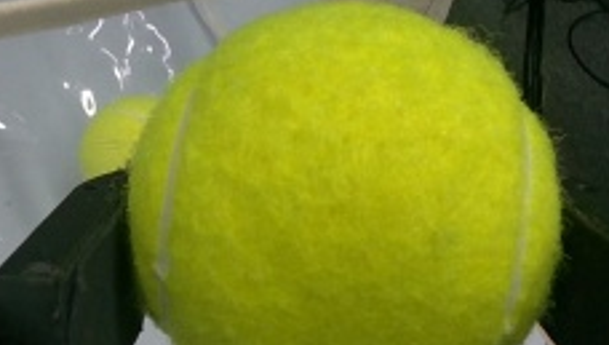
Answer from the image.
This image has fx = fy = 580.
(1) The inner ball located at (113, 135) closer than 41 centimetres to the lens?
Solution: yep
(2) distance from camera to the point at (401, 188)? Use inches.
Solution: approx. 2.6 inches
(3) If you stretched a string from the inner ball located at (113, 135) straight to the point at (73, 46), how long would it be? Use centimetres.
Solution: approx. 12.3 centimetres
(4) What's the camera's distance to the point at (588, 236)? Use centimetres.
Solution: approx. 8.2 centimetres
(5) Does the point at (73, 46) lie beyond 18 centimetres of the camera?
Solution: yep
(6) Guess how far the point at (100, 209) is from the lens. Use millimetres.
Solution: approx. 82 millimetres
